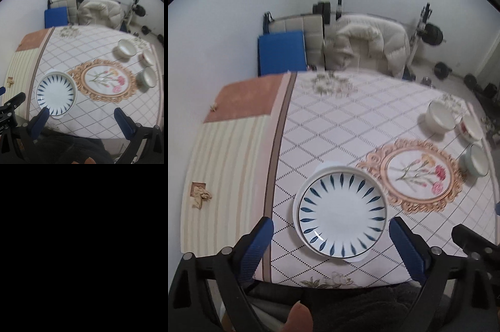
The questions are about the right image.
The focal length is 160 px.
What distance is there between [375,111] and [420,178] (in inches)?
9.42

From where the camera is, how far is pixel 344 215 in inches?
12.69

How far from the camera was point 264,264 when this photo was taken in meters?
0.291

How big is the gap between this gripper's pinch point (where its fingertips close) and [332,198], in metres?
0.205

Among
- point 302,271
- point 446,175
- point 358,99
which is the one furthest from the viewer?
point 358,99

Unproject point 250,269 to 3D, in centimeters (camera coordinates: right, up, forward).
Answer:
(-5.0, -6.2, 7.0)

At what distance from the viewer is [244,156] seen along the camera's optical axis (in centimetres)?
38.9

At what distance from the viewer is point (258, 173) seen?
37.2 cm

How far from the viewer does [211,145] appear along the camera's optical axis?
39.9cm

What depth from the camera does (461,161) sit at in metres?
0.404

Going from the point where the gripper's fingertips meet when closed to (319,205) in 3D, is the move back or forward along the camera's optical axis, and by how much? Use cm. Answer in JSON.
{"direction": "forward", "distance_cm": 19.5}

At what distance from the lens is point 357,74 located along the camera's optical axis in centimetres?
51.6

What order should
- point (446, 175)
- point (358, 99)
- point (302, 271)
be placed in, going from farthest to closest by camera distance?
point (358, 99) → point (446, 175) → point (302, 271)

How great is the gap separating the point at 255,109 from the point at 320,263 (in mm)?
484

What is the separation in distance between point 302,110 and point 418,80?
6.217 ft

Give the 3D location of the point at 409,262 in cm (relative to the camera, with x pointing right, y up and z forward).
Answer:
(4.8, -5.9, 7.6)

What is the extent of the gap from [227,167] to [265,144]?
136mm

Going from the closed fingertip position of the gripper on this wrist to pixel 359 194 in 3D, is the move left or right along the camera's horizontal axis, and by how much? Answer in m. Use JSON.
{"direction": "right", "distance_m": 0.059}

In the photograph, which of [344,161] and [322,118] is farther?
[322,118]

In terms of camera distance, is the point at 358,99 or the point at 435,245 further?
the point at 358,99

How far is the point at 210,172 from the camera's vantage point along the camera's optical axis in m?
0.369

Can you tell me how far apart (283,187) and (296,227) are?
111 mm

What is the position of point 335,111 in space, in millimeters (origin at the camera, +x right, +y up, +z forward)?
(5, 160, 445)

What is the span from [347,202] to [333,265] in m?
0.149

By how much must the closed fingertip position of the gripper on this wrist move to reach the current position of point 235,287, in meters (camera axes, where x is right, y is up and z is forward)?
(-0.042, -0.014, -0.084)

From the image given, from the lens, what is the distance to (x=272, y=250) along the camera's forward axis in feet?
1.006
